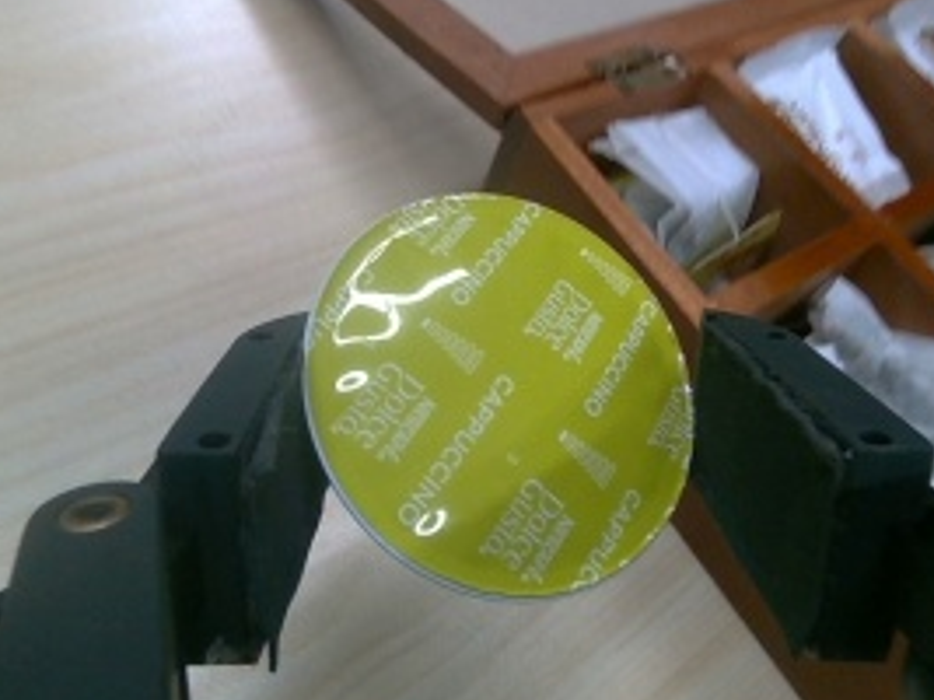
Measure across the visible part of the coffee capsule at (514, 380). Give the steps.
Real span ~ 4.7 cm
Edges: (367, 528), (629, 266)
Span in pixels = sqrt((629 - 367)**2 + (528 - 266)**2) = 371 px
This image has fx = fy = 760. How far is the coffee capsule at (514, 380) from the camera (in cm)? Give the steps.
Depth = focal length * real span / span in pixels = 760 * 4.7 / 371 = 9.6 cm
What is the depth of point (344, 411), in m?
0.089
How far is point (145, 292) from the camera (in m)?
0.187
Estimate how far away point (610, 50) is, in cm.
20.1
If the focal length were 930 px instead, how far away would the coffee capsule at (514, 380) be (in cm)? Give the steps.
Depth = focal length * real span / span in pixels = 930 * 4.7 / 371 = 11.8 cm
